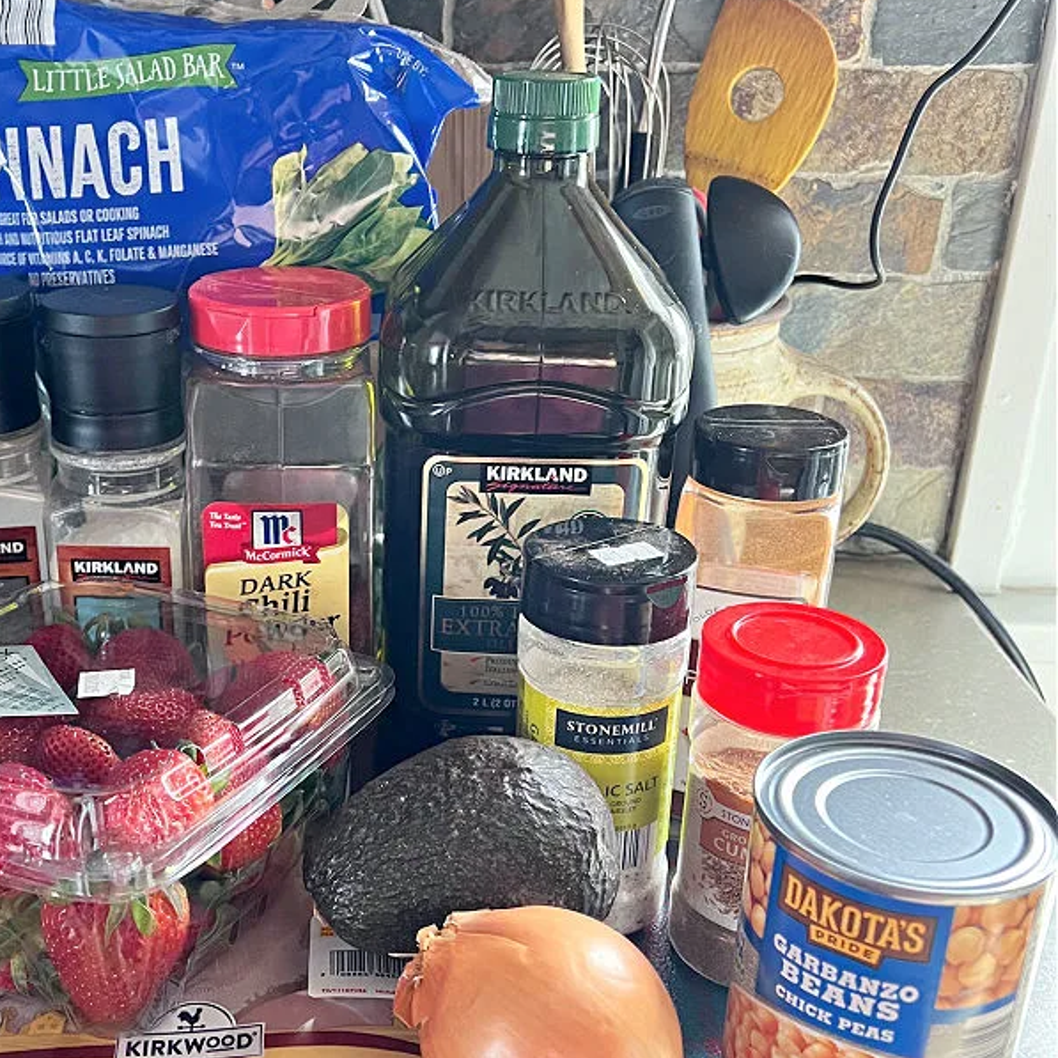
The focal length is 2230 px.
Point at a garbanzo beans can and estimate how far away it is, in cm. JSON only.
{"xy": [883, 973], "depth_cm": 57.5}
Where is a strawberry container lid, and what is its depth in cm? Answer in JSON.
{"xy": [71, 741], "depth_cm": 65.0}
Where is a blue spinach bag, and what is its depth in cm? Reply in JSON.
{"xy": [133, 135], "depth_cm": 76.2}
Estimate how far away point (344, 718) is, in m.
0.700
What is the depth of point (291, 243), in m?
0.788
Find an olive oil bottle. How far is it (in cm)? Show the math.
Pixel: (513, 403)
Opposite edges: (438, 738), (587, 78)
Apparent span = √((587 − 438)² + (738 − 78)²) = 677 px
True span ≈ 21.8 cm
Distance = focal length × true span ÷ apparent span = 2230 × 21.8 ÷ 677 = 71.8 cm
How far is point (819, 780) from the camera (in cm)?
61.0
